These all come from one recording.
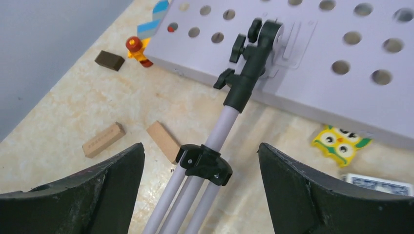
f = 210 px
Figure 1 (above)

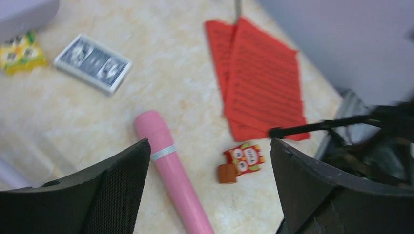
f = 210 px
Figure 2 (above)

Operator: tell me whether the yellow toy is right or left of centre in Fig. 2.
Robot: Left
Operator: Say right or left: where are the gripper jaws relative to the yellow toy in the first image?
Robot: Left
